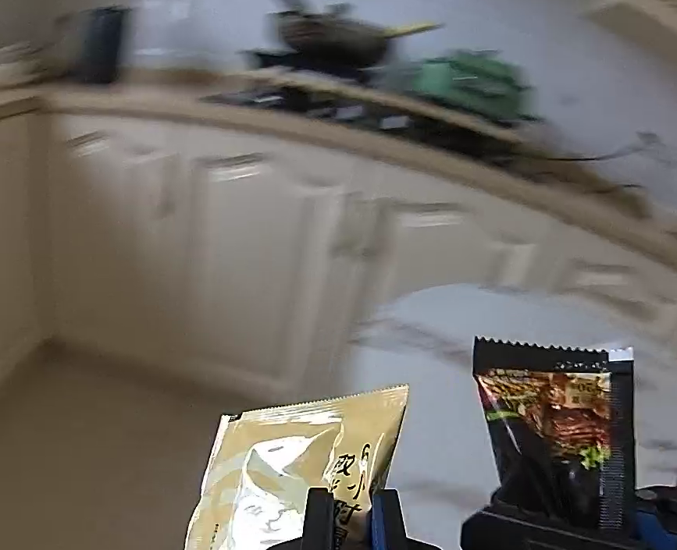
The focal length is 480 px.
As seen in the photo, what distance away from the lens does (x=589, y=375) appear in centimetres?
13.7

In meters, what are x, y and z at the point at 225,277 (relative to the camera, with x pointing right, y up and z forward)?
(-0.254, -0.001, 1.109)

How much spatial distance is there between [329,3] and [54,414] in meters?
1.38

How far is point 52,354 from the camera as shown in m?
1.29

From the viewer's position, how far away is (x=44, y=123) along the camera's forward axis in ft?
3.32

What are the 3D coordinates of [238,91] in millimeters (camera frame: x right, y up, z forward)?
(-263, 504, 1263)

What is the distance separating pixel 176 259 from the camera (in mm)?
1111

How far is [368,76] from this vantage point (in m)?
1.12

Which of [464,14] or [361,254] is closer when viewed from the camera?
[361,254]

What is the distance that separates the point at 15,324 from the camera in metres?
1.11

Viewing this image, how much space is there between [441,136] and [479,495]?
0.96 meters

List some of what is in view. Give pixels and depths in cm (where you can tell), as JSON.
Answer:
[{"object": "wok", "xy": [332, 33], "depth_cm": 101.4}, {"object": "gold sachet", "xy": [284, 530]}]

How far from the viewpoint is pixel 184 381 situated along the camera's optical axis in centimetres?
126.8

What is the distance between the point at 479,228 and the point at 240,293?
0.54m

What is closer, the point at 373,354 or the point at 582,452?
the point at 582,452

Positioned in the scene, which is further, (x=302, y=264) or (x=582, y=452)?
(x=302, y=264)

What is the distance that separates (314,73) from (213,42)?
57.6 centimetres

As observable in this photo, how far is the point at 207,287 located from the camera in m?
1.13
